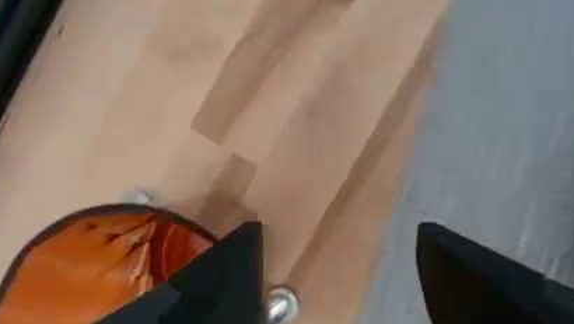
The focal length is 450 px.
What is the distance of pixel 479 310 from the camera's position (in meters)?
0.08

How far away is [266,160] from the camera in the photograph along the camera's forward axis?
0.25 m

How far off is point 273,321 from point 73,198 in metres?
0.13

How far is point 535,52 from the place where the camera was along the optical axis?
0.23 metres

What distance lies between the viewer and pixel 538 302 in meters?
0.07

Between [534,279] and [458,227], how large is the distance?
177mm

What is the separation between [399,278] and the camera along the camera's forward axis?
24.4cm

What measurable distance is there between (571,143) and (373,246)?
0.12 metres

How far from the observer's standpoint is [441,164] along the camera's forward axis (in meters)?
0.24

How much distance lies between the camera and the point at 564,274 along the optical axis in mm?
237

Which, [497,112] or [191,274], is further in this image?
[497,112]

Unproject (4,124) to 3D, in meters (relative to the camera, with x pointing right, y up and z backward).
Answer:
(-0.156, 0.021, -0.256)

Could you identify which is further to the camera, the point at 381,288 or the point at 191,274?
the point at 381,288

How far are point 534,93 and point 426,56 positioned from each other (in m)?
0.06

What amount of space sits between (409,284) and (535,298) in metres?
0.19

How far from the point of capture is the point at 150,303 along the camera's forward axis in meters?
0.07

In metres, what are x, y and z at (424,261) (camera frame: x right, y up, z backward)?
(0.031, -0.022, -0.100)

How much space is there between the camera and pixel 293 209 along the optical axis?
24.7 centimetres

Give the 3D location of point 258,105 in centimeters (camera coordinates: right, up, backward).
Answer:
(-1.5, 3.0, -24.6)

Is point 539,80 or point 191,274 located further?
point 539,80

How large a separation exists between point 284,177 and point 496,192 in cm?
11.4
